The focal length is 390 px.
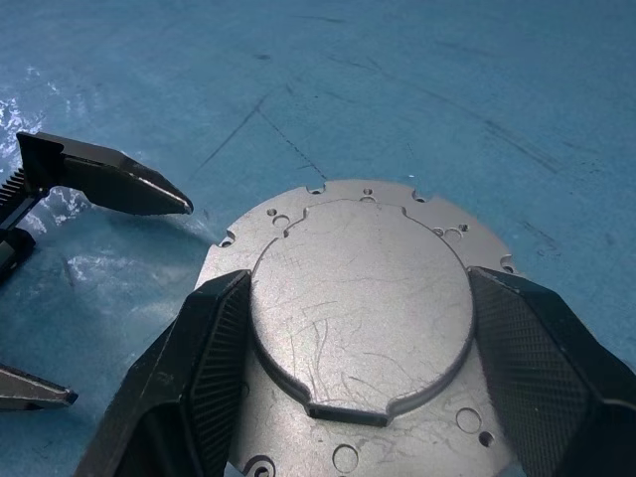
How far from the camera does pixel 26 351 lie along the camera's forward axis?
147mm

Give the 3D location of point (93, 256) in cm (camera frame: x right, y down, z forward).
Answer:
(-9.7, 0.9, 17.3)

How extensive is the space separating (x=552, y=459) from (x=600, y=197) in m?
0.152

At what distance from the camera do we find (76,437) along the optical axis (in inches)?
5.02

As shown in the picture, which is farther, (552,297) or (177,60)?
(177,60)

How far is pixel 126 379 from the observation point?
0.063m

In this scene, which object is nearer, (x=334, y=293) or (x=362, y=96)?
(x=334, y=293)

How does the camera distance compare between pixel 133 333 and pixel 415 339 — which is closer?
pixel 415 339

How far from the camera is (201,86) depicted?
0.801ft

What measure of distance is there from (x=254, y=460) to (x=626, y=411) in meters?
0.064

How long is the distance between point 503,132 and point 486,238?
117 millimetres

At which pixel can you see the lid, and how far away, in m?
(363, 299), 0.097 m

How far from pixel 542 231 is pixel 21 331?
0.216 metres

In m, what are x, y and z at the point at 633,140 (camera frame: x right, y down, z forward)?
(0.160, -0.048, 0.193)

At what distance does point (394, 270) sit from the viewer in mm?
102

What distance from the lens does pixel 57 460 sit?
124 mm

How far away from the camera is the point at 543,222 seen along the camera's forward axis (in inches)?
6.63

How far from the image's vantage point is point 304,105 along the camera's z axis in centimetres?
22.9
